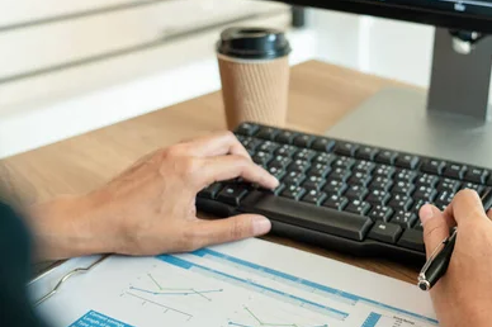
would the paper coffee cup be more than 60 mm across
yes
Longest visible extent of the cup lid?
Approximately 78 mm.
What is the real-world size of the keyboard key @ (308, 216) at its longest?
Around 118 mm, longest side.
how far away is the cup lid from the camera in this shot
The depth is 1145 mm.
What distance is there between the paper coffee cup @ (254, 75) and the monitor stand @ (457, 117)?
My estimate is 237 mm.
